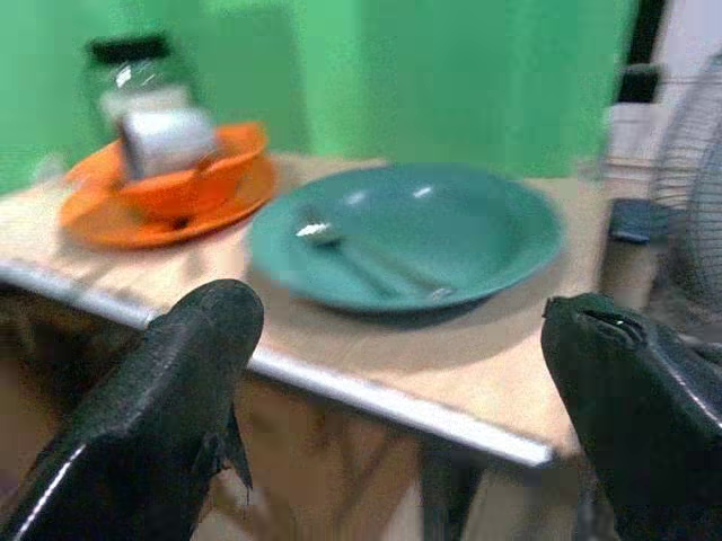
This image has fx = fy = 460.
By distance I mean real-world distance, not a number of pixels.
line length the spot at column 19, row 251 to the spot at column 273, row 374 ... 32.2 centimeters
sensor-to-spot at column 19, row 251 distance ... 43.0 centimeters
camera depth of the spot at column 135, row 79 ... 55.6 centimeters
nearest to cam (the spot at column 218, row 358|the spot at column 273, row 374) ... the spot at column 218, row 358
the spot at column 134, row 278 vs the spot at column 370, row 352 nearer camera ... the spot at column 370, row 352
distance from camera to the spot at column 179, row 329 ... 7.3 centimeters
